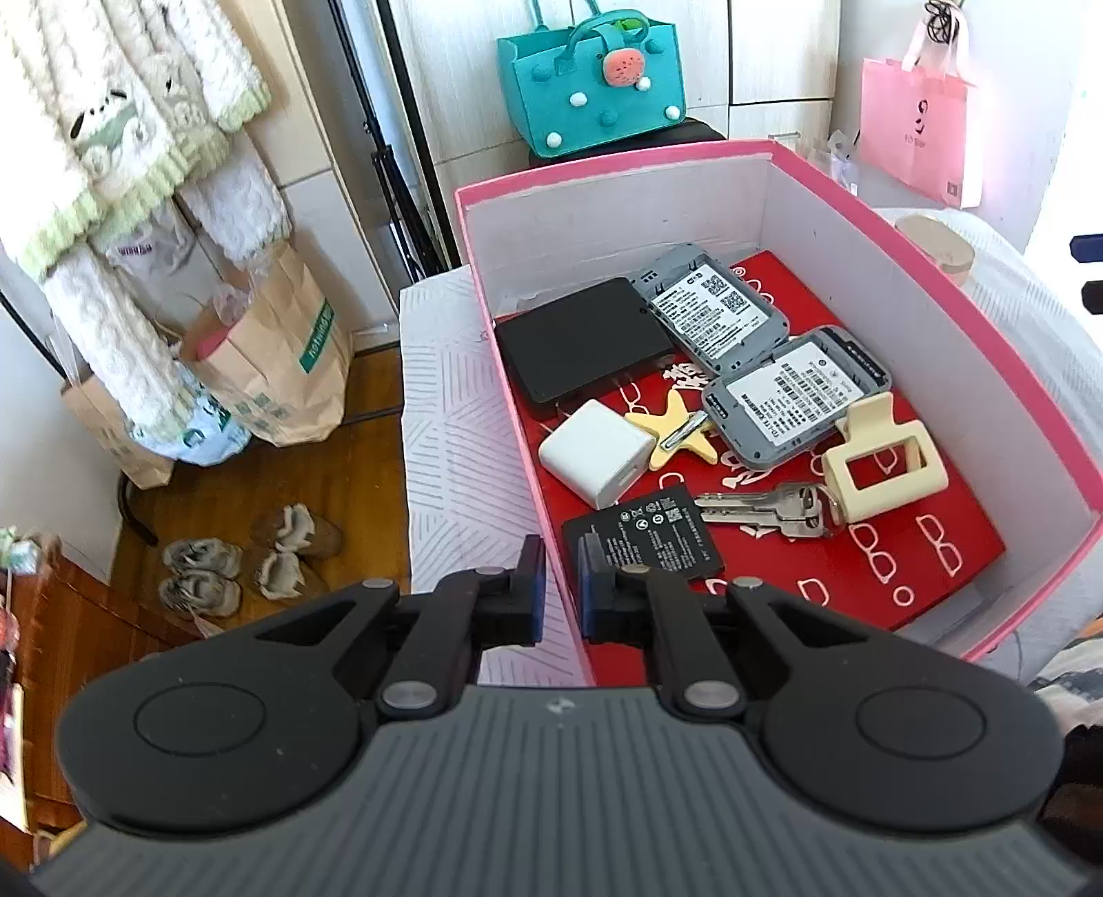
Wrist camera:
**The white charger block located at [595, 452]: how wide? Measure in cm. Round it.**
4 centimeters

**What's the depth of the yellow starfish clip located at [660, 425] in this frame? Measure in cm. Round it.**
25 centimeters

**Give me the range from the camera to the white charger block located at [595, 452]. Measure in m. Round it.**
0.24 meters

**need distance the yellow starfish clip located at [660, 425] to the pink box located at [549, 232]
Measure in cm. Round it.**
13 centimeters

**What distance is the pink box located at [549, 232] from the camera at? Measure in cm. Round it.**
29 centimeters

